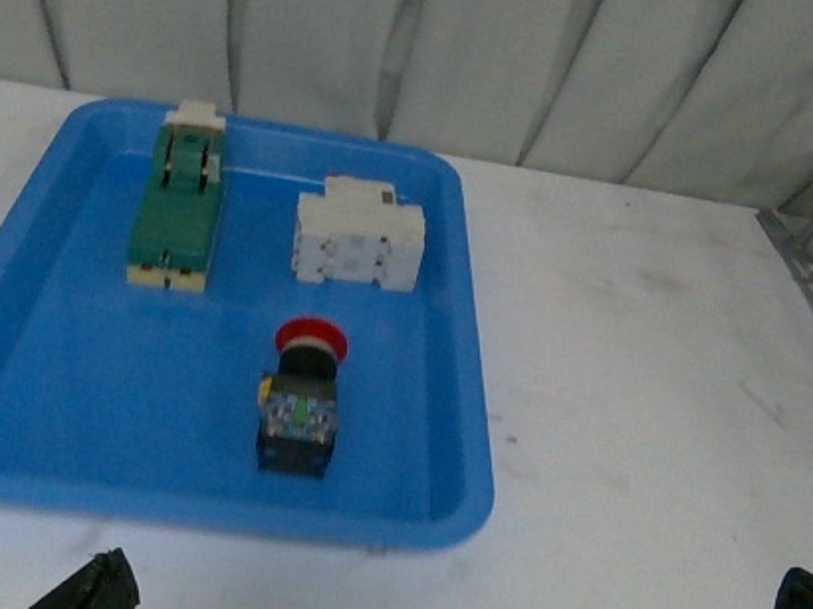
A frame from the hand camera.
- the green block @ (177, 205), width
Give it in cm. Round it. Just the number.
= 4
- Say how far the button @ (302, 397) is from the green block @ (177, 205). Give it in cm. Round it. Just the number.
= 16
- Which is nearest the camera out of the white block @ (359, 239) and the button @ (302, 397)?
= button
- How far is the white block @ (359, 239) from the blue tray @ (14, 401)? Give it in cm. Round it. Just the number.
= 21
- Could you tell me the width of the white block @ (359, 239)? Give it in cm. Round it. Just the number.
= 8
